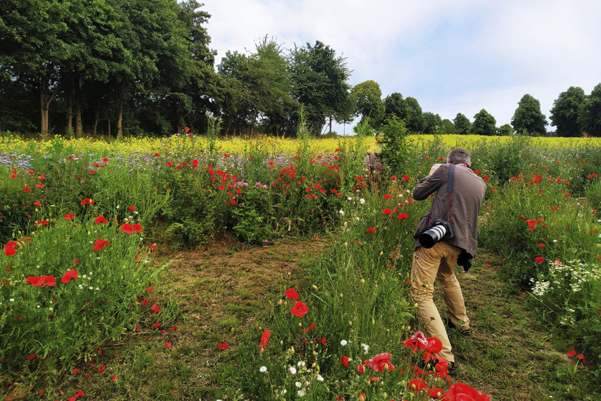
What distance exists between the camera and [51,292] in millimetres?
2320

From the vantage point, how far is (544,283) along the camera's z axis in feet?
10.8

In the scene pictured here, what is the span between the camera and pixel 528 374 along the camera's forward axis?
2.62 m

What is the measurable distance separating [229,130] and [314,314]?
33229mm

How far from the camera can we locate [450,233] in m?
2.69

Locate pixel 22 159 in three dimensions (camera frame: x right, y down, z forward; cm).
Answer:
(-463, -68, 510)

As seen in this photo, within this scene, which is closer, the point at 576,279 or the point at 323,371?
the point at 323,371

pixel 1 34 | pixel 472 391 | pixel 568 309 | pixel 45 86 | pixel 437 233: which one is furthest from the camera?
pixel 45 86

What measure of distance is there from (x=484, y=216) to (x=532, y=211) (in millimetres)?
1905

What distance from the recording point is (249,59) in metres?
32.5

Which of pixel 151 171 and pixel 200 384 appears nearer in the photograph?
pixel 200 384

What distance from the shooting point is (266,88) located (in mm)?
32250

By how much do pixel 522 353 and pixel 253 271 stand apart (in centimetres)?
290

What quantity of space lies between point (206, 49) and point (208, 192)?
1251 inches

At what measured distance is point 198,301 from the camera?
125 inches

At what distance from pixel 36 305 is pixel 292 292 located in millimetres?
1822

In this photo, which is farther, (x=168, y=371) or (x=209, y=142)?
(x=209, y=142)

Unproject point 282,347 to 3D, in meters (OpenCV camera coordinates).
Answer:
(-0.12, 0.99, 2.07)

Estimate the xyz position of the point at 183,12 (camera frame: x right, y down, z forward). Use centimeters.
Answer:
(-1117, -1797, 2927)

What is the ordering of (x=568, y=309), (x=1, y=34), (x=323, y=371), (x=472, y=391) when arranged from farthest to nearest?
(x=1, y=34), (x=568, y=309), (x=323, y=371), (x=472, y=391)

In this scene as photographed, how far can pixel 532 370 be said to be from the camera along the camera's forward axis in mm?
2660

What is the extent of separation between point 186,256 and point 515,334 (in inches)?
156

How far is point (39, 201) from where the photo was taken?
12.3 ft
